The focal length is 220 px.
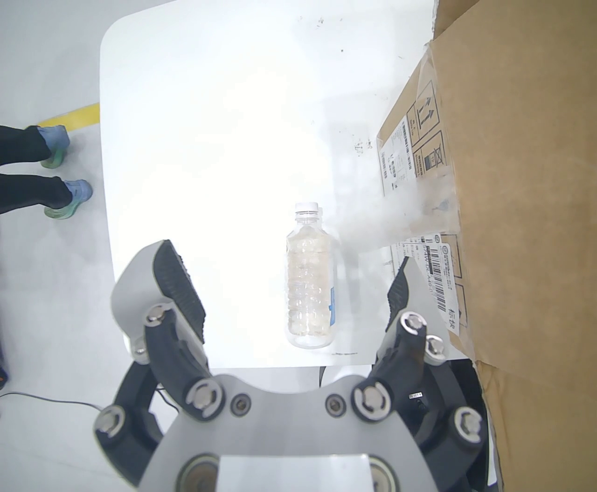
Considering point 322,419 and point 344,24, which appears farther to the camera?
point 344,24

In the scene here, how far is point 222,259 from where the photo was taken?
0.335 metres

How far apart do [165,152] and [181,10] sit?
22.7cm

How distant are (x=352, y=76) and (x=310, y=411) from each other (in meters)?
0.381

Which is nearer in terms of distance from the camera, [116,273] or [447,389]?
[447,389]

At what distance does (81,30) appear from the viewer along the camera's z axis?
38.76 inches

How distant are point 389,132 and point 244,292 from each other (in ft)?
0.932

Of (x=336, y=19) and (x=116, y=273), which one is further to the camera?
(x=116, y=273)

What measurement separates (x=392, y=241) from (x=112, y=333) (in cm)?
133.9

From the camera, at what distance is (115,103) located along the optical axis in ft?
1.103

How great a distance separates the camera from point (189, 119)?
1.072 ft

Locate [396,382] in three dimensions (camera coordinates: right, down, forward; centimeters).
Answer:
(3.2, 4.0, 6.5)

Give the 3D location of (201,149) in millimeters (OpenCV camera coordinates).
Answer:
(-133, -146, 328)

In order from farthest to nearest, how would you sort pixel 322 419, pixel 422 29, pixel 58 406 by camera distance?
1. pixel 58 406
2. pixel 422 29
3. pixel 322 419

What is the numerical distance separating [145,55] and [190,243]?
308 millimetres

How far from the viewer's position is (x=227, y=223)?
331mm

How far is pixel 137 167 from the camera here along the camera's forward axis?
0.339 metres

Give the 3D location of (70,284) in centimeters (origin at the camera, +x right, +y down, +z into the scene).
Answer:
(-111.7, 19.0, 106.6)

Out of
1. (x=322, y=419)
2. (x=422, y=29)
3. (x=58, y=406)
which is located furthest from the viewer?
(x=58, y=406)

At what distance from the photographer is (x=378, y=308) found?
0.317m

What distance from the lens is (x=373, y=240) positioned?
1.027ft

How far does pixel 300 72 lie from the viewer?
1.008 feet

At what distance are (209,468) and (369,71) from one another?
16.04 inches
